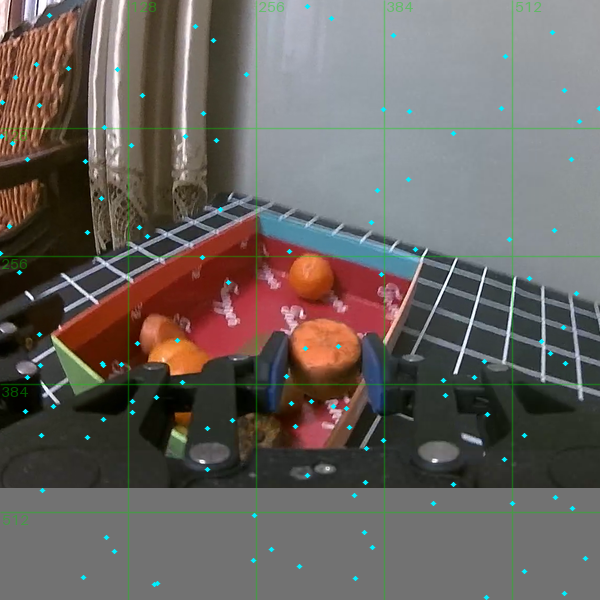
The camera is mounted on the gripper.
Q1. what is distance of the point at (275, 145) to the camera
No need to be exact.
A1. 604 mm

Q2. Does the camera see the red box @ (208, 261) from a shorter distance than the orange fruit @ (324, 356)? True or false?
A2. false

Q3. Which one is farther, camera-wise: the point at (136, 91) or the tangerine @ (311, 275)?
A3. the point at (136, 91)

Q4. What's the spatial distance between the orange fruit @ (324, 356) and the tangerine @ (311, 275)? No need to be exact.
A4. 216 mm

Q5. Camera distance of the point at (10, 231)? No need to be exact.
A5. 603 mm

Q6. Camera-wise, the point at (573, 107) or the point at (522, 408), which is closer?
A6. the point at (522, 408)

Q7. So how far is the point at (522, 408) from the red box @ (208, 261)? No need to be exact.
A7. 290 mm

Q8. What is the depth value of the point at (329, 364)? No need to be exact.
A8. 118 mm

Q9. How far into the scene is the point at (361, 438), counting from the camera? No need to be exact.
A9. 222 mm

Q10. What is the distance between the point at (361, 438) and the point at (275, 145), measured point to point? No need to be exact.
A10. 479 mm

